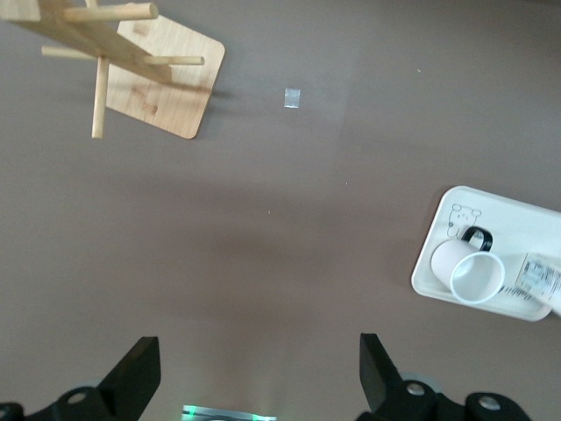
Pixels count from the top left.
**Estimate the camera's range to the spot at pixel column 527, row 130. Use centimeters. Leave out the unit.**
59.4

**How far is the spot at pixel column 318, row 28 from where the picture was taken? Use centimeters. Leave out the unit.**
53.7

**How far into the scene is the spot at pixel column 508, row 155, counting from the camera? Use centimeters. Leave out the unit.**
60.4

**Depth of the spot at pixel column 210, row 235 from the viewer? Use centimeters. Leave out the unit.**
61.2

**At what distance from the camera does the tray at column 512, row 219 appear? Use centimeters. Leave out the unit.**
63.6

**Measure how far the spot at pixel column 508, row 155 and the tray at column 512, row 219 are from each other. Use centimeters. Leave out the unit.**
12.3

**Please estimate how far the spot at pixel column 263, row 153 lies from the spot at pixel column 136, row 151. Use centimeters. Leave out the unit.**
21.4

